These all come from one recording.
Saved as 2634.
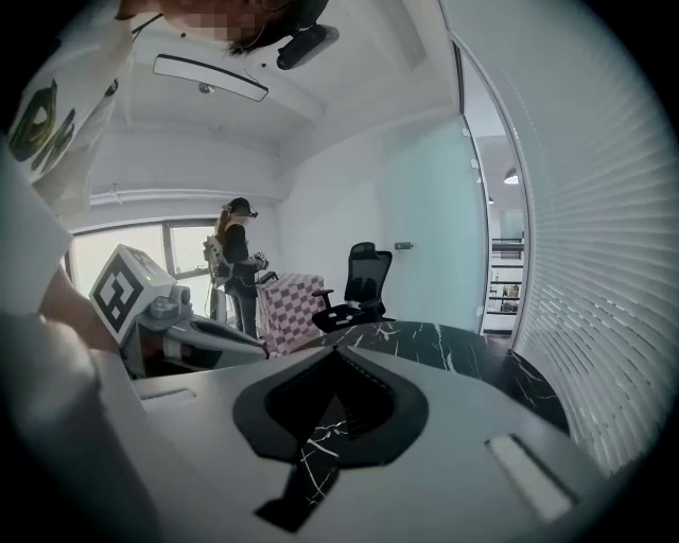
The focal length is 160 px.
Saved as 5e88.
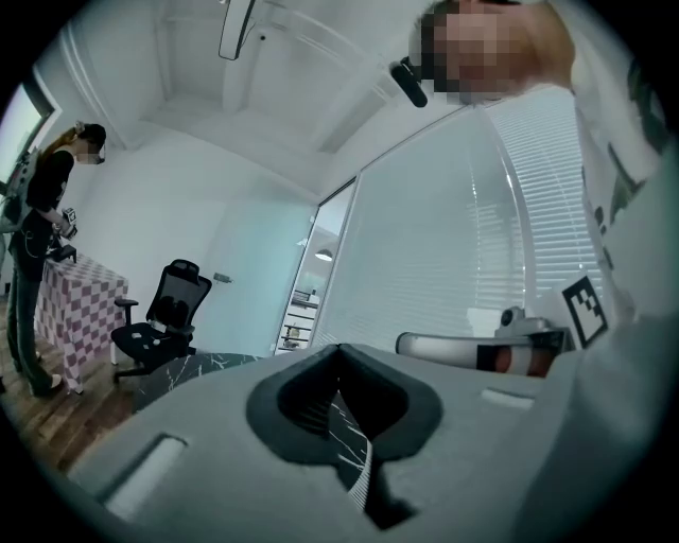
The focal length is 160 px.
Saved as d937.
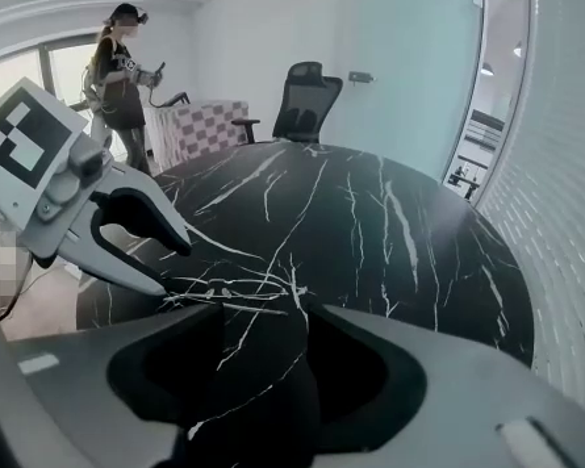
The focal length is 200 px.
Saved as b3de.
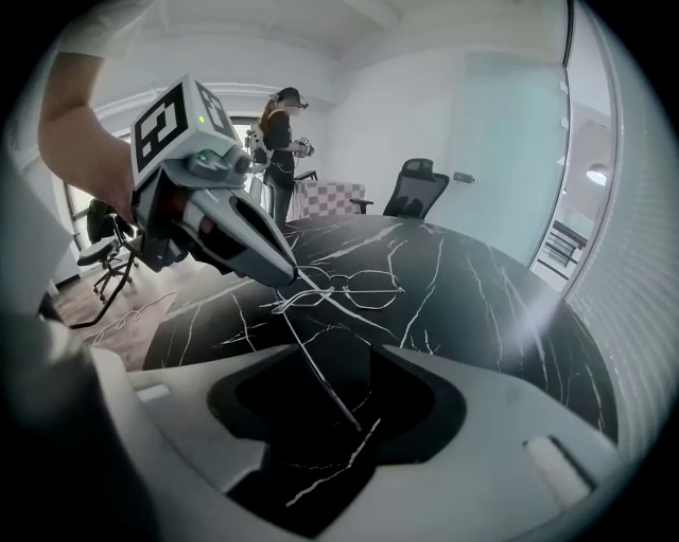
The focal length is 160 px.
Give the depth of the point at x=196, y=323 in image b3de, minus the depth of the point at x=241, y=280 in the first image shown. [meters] -1.29 m.
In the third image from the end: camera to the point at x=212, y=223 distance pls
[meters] Approximately 1.49 m.
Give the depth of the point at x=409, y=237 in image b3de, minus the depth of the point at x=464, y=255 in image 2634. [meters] -0.90 m.
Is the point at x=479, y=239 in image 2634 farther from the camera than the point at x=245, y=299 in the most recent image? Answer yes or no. Yes.
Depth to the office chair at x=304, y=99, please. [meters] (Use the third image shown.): Approximately 1.30 m.
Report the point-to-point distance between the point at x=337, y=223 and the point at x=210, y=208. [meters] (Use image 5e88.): Approximately 1.69 m.
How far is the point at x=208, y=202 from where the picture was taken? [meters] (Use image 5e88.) Approximately 1.45 m.
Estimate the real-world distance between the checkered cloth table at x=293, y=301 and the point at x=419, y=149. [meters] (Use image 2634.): Approximately 2.01 m.
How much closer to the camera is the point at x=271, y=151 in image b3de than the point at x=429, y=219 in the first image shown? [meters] 0.24 m.
